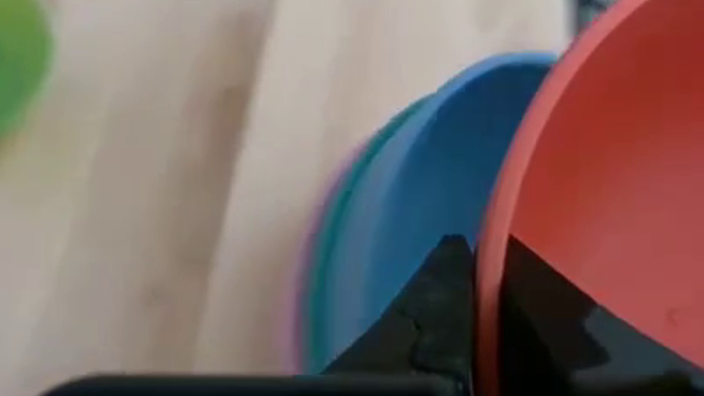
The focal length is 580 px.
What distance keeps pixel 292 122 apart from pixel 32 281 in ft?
0.581

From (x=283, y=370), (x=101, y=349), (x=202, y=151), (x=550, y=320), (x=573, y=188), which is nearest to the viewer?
(x=550, y=320)

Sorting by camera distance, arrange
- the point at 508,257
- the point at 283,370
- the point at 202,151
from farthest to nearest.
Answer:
the point at 202,151, the point at 283,370, the point at 508,257

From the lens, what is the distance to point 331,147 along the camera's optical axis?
25.8cm

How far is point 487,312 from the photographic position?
0.276 feet

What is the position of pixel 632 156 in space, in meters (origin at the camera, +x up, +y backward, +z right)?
(0.009, -0.125, 0.064)

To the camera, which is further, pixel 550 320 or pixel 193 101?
pixel 193 101

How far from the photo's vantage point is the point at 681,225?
0.132 meters

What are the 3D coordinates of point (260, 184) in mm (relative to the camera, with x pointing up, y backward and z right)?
(6, -238, -36)

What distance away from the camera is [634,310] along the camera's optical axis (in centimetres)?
12.8

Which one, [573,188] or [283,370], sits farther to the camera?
[283,370]

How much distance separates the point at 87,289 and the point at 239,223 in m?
0.151

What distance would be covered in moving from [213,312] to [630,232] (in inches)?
5.78

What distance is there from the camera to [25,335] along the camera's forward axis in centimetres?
31.5

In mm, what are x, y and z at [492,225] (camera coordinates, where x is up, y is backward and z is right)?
(-4, -86, 21)

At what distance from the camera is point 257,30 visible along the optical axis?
1.422 feet

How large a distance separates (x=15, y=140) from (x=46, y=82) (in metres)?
0.041

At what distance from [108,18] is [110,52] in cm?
2.5

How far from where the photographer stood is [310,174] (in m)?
0.249

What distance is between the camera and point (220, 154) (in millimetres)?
392

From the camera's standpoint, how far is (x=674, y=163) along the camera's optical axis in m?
0.129

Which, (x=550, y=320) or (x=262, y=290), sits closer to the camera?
(x=550, y=320)

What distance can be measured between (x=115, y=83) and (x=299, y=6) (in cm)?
16.0
